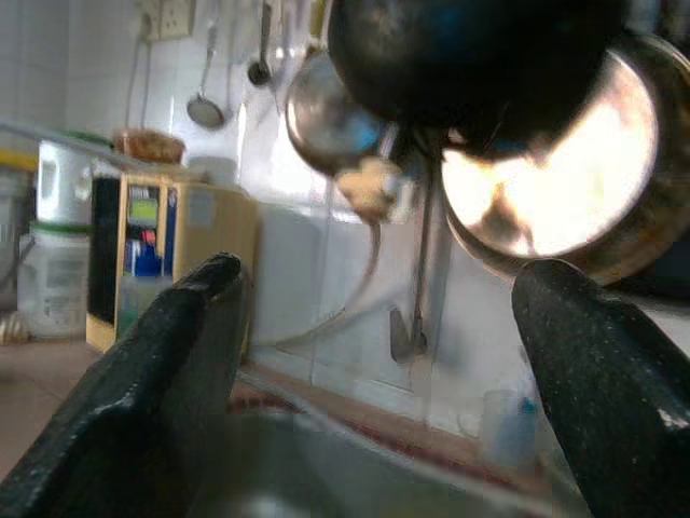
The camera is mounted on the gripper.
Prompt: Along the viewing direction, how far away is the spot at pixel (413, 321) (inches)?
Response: roughly 21.7 in

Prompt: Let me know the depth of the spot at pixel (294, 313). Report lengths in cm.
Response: roughly 69.0 cm

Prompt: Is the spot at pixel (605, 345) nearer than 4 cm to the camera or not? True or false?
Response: false

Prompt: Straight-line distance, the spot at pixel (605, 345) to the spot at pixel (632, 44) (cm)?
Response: roughly 46.5 cm

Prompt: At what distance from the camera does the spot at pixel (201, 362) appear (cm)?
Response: roughly 7.0 cm

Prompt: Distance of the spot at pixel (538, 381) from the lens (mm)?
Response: roughly 91 mm

